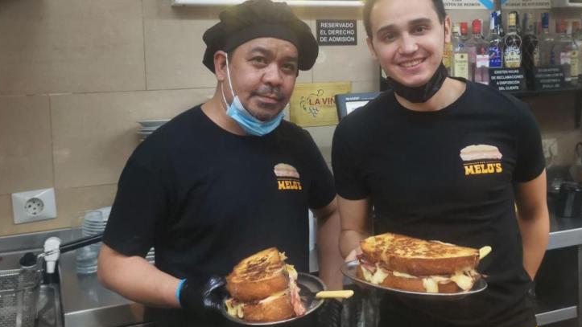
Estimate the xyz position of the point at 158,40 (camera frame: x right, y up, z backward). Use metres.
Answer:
(-0.49, 0.46, -2.25)

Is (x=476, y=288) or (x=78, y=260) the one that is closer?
(x=476, y=288)

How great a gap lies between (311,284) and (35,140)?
126 cm

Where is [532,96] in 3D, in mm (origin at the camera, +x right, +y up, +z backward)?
(1098, 304, -2740)

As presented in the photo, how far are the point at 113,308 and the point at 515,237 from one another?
1082 millimetres

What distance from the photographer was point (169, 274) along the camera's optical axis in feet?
4.62

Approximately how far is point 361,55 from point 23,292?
1553 millimetres

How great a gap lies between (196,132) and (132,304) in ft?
1.97

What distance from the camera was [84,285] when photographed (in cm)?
187

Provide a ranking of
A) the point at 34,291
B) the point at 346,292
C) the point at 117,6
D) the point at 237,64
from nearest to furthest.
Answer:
the point at 346,292 < the point at 237,64 < the point at 34,291 < the point at 117,6

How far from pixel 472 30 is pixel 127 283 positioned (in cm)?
187

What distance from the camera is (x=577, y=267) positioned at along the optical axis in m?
2.25

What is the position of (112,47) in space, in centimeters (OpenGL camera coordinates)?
(-64, 42, -219)

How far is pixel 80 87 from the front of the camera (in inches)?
85.3

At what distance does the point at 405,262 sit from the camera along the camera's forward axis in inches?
50.2

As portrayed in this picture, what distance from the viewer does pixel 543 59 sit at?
2.57 m

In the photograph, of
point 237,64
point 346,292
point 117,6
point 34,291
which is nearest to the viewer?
point 346,292

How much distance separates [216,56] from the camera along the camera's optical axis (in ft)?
4.87

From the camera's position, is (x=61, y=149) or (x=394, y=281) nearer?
(x=394, y=281)

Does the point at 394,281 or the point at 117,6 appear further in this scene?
the point at 117,6

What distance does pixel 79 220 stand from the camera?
2.21 metres

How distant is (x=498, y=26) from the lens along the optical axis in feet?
8.39

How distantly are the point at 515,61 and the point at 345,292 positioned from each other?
1.69 meters
